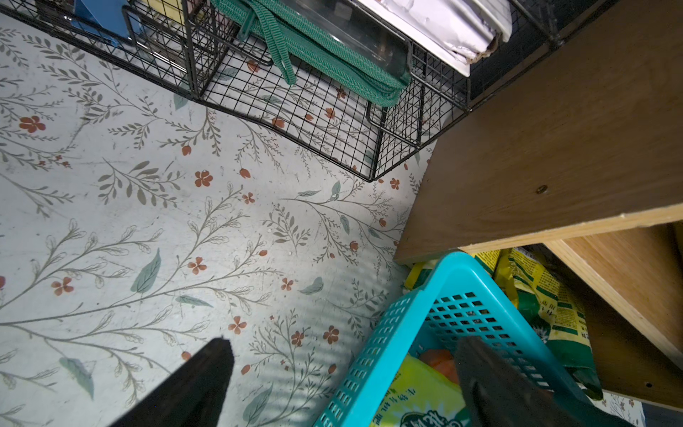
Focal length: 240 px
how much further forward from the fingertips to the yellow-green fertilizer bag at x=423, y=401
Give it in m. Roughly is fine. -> approximately 0.05 m
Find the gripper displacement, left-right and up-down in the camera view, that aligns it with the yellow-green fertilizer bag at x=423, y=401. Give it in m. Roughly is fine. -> 0.07 m right / 0.14 m down
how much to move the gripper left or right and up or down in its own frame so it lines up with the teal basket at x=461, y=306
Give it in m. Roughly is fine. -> 0.12 m right / 0.10 m down
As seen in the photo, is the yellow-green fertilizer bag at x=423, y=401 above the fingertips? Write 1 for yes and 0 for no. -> 0
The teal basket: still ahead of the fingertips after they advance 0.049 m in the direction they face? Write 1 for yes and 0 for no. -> 1
